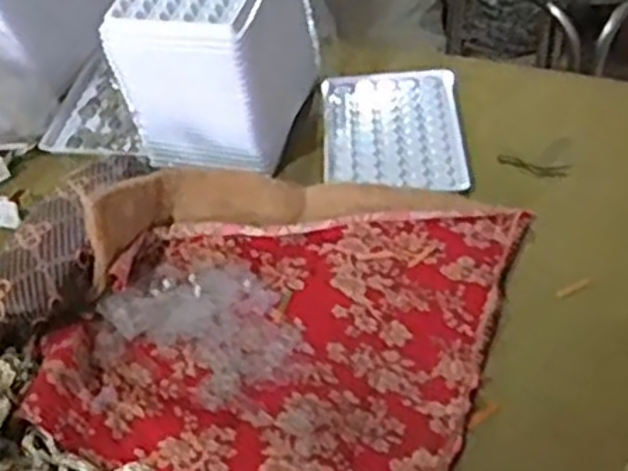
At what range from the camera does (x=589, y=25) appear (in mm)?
1253

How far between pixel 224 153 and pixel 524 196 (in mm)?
202

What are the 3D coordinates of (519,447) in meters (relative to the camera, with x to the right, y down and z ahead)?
(0.104, 0.107, 0.466)

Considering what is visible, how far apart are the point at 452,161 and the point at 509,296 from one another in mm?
118

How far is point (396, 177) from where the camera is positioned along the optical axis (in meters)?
0.605

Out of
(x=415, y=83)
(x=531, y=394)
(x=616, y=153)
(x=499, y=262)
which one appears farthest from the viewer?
(x=415, y=83)

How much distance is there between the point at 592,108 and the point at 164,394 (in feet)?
1.173

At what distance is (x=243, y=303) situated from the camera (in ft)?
1.727

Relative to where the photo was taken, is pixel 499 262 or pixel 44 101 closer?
pixel 499 262

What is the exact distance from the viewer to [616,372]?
1.612 feet

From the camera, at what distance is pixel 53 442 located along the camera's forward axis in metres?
0.456

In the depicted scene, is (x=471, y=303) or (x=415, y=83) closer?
(x=471, y=303)

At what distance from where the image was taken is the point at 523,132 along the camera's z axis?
2.036ft

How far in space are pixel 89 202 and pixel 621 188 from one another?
0.337 m

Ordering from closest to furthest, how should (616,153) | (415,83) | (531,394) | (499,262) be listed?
(531,394) < (499,262) < (616,153) < (415,83)

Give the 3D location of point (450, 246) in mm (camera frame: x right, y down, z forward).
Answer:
(82, 6, 540)

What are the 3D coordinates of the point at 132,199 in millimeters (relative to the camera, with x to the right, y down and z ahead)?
(-110, -22, 534)

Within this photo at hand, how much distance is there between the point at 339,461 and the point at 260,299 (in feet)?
0.369

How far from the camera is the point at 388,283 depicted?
0.526m

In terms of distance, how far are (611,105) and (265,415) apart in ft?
1.109

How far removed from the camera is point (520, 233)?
1.817 feet

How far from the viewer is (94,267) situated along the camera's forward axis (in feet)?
1.723
